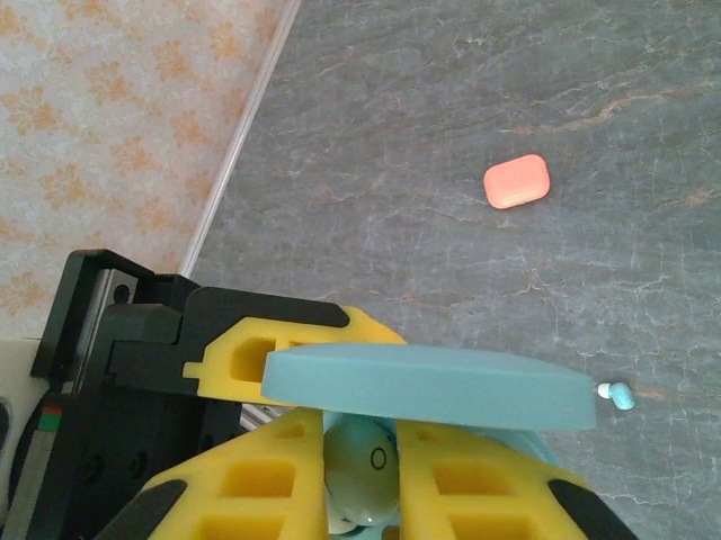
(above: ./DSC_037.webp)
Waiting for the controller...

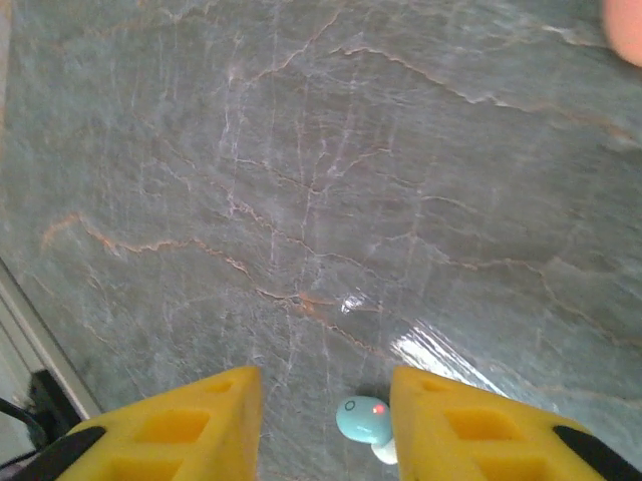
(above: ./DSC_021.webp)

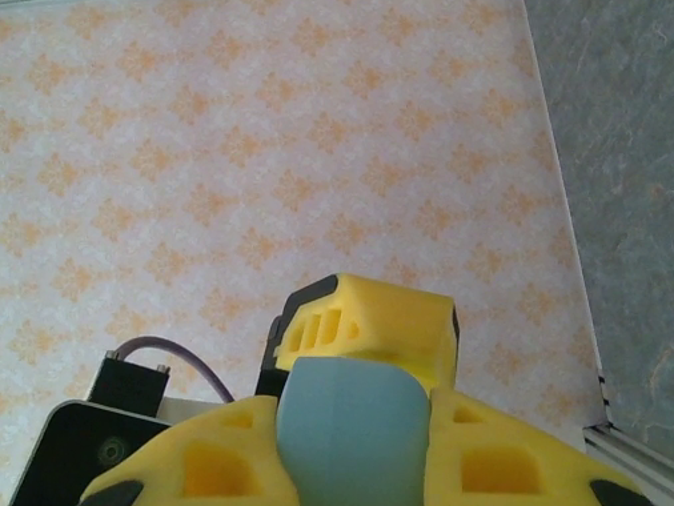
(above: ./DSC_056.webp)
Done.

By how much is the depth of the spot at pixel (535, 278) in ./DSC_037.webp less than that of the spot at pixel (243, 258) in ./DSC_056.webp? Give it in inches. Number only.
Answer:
11.9
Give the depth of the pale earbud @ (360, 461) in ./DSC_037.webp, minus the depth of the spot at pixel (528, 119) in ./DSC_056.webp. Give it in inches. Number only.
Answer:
-25.6
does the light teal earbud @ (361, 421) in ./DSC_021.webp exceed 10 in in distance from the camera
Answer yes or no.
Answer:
No
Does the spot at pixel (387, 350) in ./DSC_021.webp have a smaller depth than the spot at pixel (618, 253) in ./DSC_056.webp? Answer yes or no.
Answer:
Yes
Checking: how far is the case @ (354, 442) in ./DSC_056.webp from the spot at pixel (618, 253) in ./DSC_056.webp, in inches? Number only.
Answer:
22.1
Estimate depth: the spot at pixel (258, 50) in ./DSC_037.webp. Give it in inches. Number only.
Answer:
28.2
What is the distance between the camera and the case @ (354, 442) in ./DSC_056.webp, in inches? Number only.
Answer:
3.1
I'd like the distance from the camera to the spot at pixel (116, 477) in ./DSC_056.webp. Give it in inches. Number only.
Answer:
2.7
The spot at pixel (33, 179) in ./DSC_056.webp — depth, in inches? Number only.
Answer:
28.1
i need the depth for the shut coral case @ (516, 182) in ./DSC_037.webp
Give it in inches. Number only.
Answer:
16.6
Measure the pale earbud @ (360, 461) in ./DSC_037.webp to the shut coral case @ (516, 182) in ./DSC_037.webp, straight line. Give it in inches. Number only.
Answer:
15.2
